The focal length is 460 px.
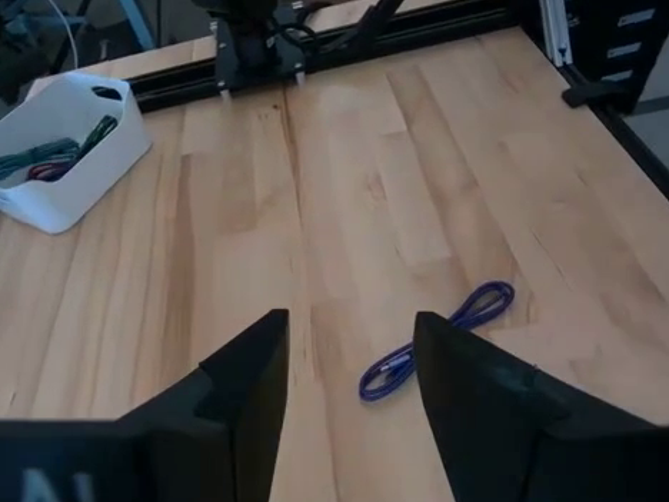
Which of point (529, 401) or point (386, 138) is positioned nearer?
point (529, 401)

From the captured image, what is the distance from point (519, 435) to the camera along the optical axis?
0.06 metres

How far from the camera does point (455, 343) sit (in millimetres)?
87

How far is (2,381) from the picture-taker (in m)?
0.42

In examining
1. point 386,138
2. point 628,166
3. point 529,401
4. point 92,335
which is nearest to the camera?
point 529,401

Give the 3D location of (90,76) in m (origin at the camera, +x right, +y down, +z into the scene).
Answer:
(-0.322, -0.231, 0.598)

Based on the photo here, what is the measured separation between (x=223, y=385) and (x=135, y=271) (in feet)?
1.50

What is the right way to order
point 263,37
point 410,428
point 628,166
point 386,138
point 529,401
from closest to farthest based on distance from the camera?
point 529,401
point 410,428
point 628,166
point 386,138
point 263,37

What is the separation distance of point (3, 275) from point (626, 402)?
0.62 m

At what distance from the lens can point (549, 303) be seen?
15.39 inches

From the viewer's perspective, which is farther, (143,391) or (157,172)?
(157,172)

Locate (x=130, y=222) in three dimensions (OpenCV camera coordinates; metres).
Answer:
(-0.237, -0.033, 0.528)

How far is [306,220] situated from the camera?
48.8 cm

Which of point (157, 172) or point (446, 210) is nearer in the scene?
point (446, 210)

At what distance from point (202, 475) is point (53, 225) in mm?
575

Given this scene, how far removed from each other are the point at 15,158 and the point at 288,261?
1.298ft

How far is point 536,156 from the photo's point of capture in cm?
49.8

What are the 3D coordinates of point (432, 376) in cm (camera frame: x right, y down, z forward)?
(2.0, 2.5, 9.4)

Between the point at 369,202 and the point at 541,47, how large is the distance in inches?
13.67

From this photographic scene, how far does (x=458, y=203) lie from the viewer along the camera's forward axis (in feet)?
1.55

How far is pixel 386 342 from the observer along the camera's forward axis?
1.277 feet

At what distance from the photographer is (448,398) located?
0.09m

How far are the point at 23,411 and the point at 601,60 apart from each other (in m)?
0.86
